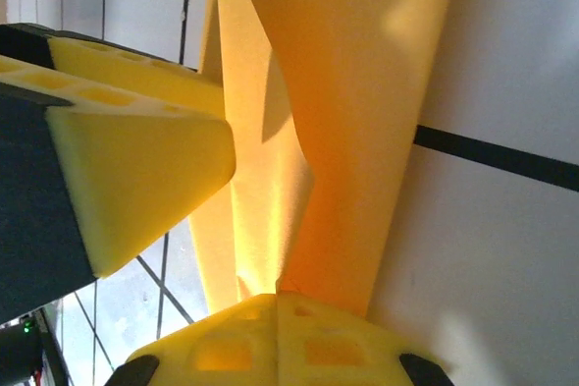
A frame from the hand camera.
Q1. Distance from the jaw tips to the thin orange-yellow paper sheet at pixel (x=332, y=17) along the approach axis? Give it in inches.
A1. About 1.2 inches.

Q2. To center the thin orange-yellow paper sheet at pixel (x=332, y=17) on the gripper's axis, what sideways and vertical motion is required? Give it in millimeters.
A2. Go 13 millimeters right and 64 millimeters up.

